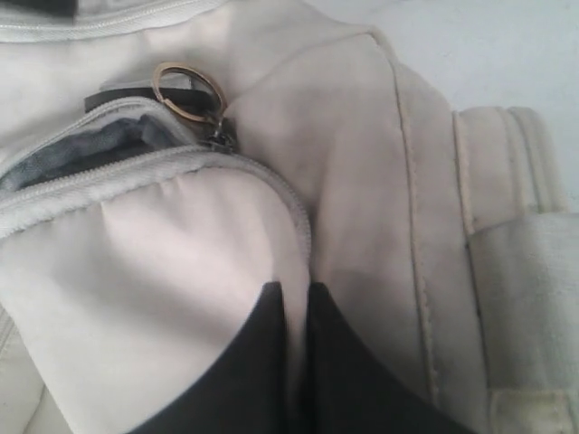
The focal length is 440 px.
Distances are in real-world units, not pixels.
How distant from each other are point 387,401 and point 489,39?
312 mm

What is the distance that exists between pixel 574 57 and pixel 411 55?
0.337ft

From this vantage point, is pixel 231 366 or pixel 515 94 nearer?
pixel 231 366

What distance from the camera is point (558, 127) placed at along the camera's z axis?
0.266 m

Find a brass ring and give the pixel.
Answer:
[185, 88]

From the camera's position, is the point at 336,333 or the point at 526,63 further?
the point at 526,63

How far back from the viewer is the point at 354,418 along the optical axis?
62mm

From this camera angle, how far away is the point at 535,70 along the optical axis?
292 mm

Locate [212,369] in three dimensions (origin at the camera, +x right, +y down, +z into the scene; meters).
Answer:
(-0.013, 0.030, 0.077)

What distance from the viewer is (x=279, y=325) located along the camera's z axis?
0.093 meters

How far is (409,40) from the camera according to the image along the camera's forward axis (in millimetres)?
336

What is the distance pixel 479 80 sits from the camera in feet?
0.983

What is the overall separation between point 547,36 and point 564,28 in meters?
0.013

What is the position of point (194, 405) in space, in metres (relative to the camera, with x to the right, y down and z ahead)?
(-0.014, 0.030, 0.066)

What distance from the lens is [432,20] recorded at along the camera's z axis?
1.110 ft

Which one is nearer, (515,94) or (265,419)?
(265,419)

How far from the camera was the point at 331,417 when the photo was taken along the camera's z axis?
0.063m
